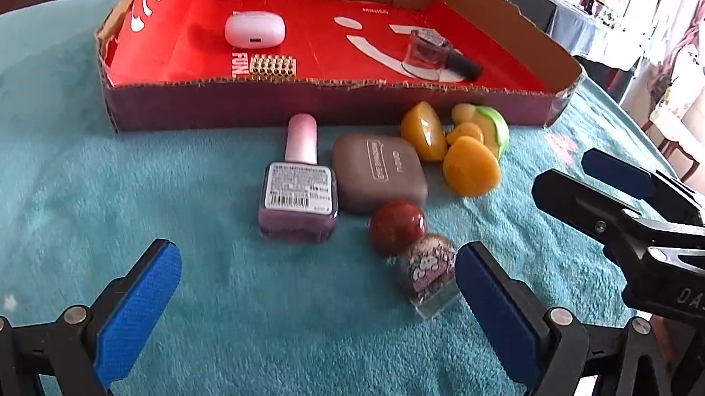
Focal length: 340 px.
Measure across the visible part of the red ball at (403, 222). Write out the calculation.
Actual size ≈ 2.7 cm
Endpoints: (369, 240), (423, 213)
Size in the image = sqrt((423 - 369)^2 + (240 - 213)^2) = 60 px
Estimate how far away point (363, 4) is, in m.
0.404
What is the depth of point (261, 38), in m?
0.258
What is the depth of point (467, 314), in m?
0.128
